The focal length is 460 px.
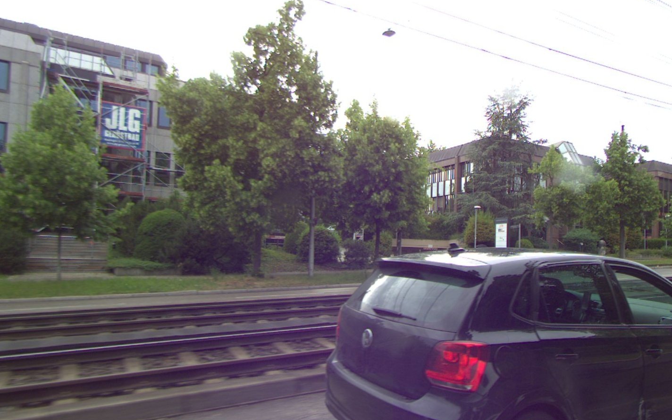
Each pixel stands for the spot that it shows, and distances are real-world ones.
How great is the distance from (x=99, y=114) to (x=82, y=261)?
8857 mm

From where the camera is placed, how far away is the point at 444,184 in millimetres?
52947

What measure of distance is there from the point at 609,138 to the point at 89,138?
120ft

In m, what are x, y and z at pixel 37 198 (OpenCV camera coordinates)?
(-9.83, -0.35, 15.91)

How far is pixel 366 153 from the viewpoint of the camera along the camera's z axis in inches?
870

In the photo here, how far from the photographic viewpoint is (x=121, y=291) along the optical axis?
15966 mm

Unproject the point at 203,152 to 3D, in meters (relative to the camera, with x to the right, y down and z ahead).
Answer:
(-5.43, -2.24, 19.52)

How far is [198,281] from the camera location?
18.5m

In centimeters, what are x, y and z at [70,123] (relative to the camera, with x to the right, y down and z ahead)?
(-971, -302, 1774)

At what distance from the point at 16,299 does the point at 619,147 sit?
128 ft

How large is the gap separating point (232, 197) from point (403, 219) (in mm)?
8054

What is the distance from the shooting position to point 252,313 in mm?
8845

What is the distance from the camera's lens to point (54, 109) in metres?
17.4

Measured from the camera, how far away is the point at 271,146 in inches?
730

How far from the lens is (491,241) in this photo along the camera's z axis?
38938 millimetres

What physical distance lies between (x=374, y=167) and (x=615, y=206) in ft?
81.1

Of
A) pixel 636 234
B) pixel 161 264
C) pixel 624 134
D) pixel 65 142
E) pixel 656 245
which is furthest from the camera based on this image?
pixel 656 245

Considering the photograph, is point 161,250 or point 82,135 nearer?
point 82,135

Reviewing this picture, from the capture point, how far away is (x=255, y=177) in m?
19.1

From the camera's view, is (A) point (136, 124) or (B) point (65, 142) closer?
(B) point (65, 142)

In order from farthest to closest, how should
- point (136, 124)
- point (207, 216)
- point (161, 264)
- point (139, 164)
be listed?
1. point (139, 164)
2. point (136, 124)
3. point (161, 264)
4. point (207, 216)

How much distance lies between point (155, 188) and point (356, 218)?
1532cm

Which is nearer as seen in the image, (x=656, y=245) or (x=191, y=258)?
(x=191, y=258)
